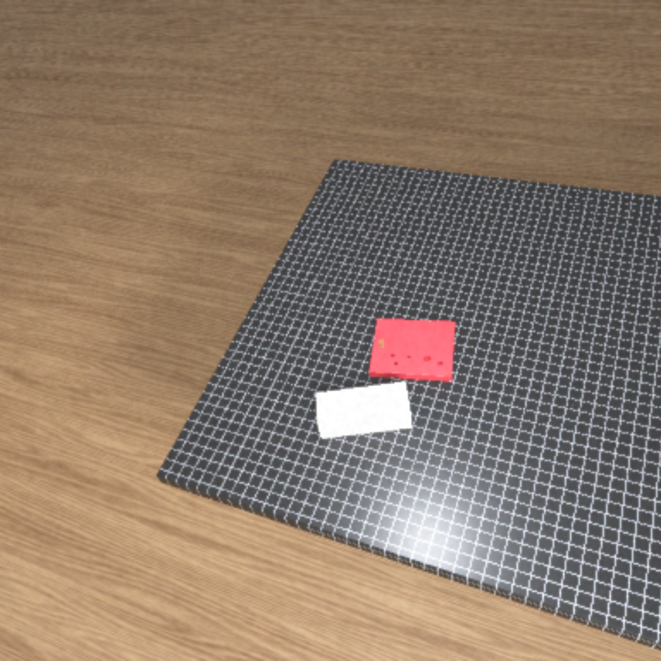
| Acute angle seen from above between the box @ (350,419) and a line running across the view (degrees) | 4 |
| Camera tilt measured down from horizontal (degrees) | 50 |
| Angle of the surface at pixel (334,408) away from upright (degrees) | 90 |
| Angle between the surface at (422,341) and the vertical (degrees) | 90 |
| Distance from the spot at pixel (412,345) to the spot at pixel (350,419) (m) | 0.189 |
